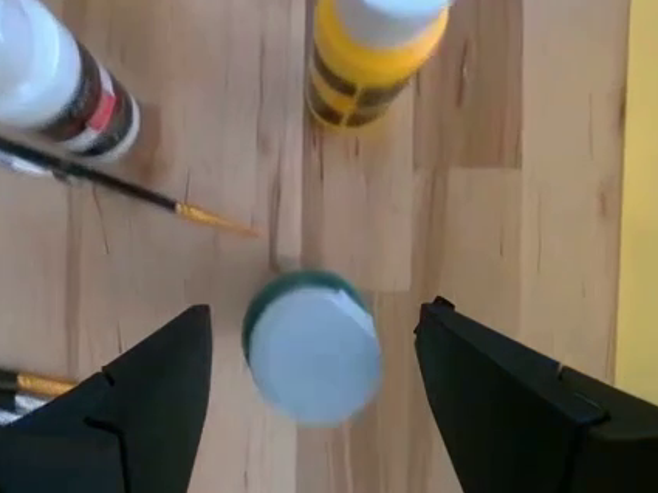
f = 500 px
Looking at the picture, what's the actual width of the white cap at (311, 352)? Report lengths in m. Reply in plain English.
Width-wise, the white cap at (311, 352) comes in at 0.027 meters.
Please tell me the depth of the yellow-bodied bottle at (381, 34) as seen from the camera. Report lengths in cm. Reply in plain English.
From where the picture was taken, the yellow-bodied bottle at (381, 34) is about 11.4 centimeters away.
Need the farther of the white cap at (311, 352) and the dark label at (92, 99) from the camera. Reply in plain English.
Of the two, the white cap at (311, 352) and the dark label at (92, 99), the farther is the dark label.
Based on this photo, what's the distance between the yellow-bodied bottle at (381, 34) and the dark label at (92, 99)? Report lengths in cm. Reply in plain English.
The 3D distance between the yellow-bodied bottle at (381, 34) and the dark label at (92, 99) comes to 8.9 centimeters.
